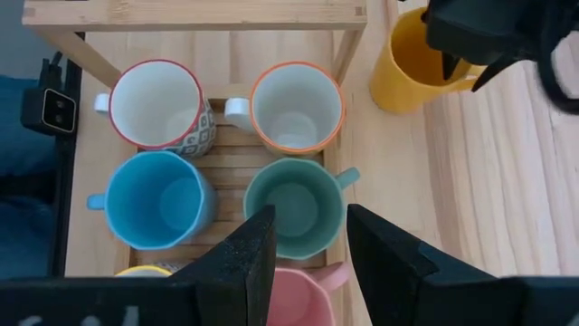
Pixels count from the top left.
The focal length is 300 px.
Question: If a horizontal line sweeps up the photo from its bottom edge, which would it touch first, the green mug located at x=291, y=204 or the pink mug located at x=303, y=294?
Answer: The pink mug

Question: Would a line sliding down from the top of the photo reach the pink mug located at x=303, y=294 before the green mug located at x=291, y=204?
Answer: No

